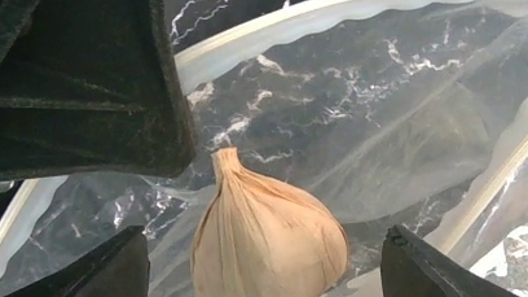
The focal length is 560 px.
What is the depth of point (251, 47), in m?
0.154
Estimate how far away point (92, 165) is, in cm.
15.0
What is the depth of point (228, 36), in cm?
15.0
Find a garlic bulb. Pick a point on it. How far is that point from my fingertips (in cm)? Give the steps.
Where the fingertips would meet: pixel (263, 235), depth ≈ 14.9 cm
Garlic bulb: pixel (271, 253), depth ≈ 15.7 cm
Ahead = object depth - fingertip depth = 15.7 - 14.9 = 0.8 cm
Right of the fingertips ≈ 0.2 cm
Down from the fingertips ≈ 0.6 cm
Distance = sqrt(ahead^2 + right^2 + down^2) = sqrt(0.8^2 + 0.2^2 + 0.6^2) = 1.0 cm
